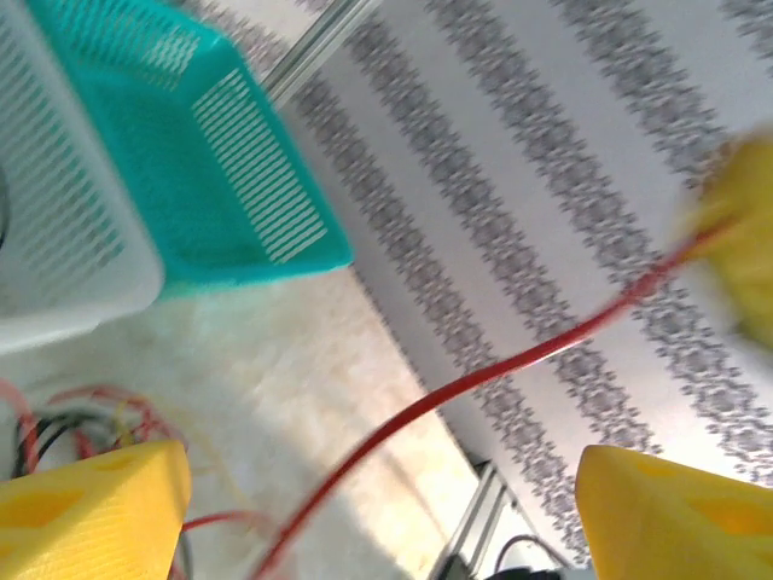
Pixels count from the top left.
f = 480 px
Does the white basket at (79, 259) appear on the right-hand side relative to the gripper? no
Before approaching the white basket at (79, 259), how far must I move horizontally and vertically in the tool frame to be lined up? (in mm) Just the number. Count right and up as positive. [-216, -53]
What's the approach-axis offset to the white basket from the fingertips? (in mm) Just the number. 242
